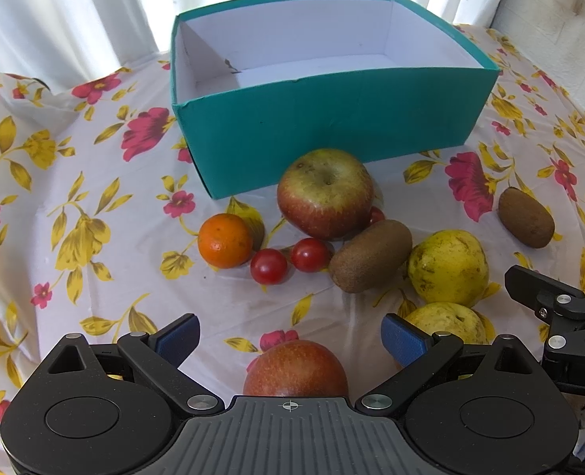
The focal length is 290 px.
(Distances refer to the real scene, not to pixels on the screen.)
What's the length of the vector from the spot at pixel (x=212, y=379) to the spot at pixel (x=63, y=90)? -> 533 millimetres.
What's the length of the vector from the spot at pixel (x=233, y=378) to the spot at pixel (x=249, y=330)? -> 38 millimetres.
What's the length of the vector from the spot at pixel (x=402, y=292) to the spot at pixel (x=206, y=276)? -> 154 millimetres.
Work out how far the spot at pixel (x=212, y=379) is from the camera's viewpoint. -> 190 millimetres.
